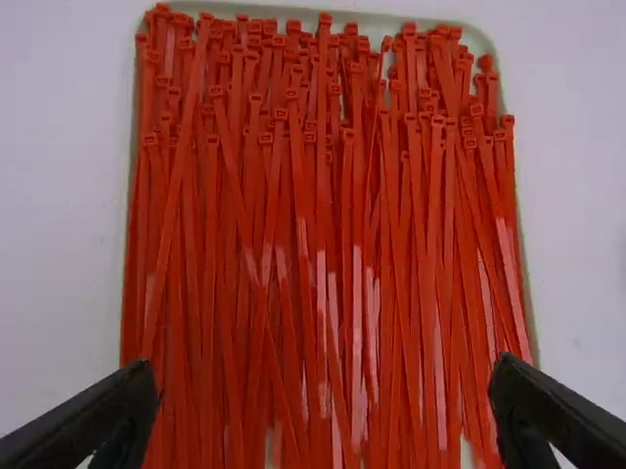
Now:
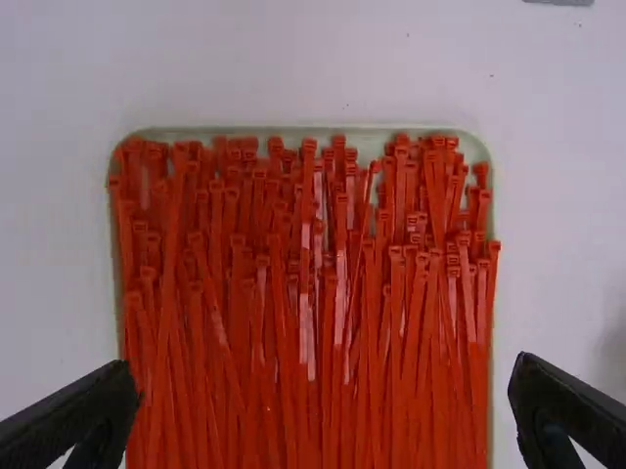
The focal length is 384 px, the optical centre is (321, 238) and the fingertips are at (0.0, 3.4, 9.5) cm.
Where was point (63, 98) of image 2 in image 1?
out of view
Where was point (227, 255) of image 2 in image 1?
[245, 112]
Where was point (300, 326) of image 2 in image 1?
[317, 178]
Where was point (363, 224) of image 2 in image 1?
[377, 97]
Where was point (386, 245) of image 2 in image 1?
[401, 115]
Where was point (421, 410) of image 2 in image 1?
[450, 287]
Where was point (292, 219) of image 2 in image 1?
[309, 86]
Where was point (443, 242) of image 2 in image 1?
[457, 117]
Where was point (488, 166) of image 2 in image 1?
[492, 56]
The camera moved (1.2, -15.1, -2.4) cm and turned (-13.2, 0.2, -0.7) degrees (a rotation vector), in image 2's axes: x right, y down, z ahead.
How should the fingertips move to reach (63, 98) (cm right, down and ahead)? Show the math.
Same point in image 1: out of view, so can't triangulate
Depth ~ 23.9 cm
Right of the camera ~ -16.3 cm
Down from the camera ~ -8.9 cm
Offset = (right, down, depth) - fingertips = (-16.3, -8.9, 23.9) - (0.0, 3.4, 9.5) = (-16.3, -12.3, 14.4) cm
Between the fingers? no
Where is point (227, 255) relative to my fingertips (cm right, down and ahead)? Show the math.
Same point in image 1: (245, 112)
Lens distortion: small
Corrected for the turn = (245, 112) rotated by (13.2, -0.2, 0.7) degrees = (237, 3)
Shift in y = 3 - 255 = -252 px
Pixels from centre = 3 - 238 = -235 px
Depth = (focal length * move down - pixels from centre * move ahead) / shift = (384 * (-15.1) - (-235) * (-2.4)) / (-252) = (-5798.4 - 564) / (-252) = -6362.4 / (-252) = 25.2 cm
Right of the camera = (x - centre x) * depth / focal length = (227 - 321) * 25.2 / 384 = -6.2 cm
Down from the camera = (y - centre y) * depth / focal length = (255 - 238) * 25.2 / 384 = 1.1 cm
Offset = (right, down, depth) - fingertips = (-6.2, 1.1, 25.2) - (0.0, 3.4, 9.5) = (-6.2, -2.3, 15.7) cm
Between the fingers? no
